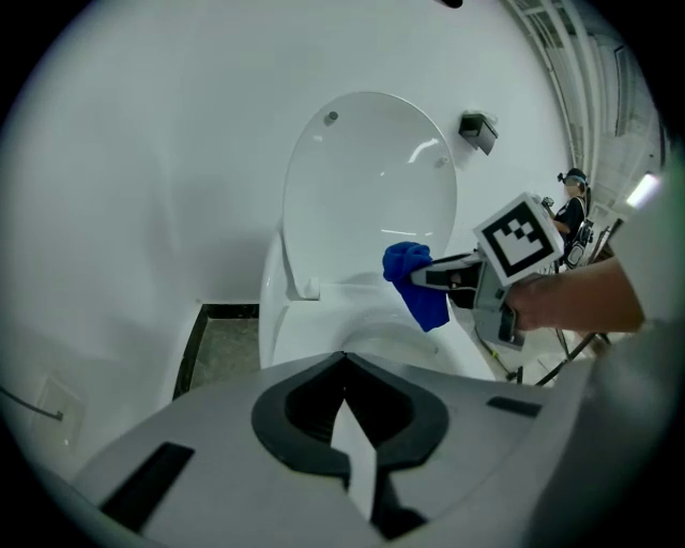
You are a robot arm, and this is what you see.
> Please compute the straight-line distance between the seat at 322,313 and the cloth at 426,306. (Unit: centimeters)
Roughly 16.2 cm in a straight line.
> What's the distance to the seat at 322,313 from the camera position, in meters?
0.258 m.
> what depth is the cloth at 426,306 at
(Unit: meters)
Around 0.225 m.
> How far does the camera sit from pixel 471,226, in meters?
Around 0.782 m.
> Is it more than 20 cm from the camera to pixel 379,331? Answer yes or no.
yes
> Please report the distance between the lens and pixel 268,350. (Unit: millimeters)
Pixel 268,350 sits about 193 mm away.
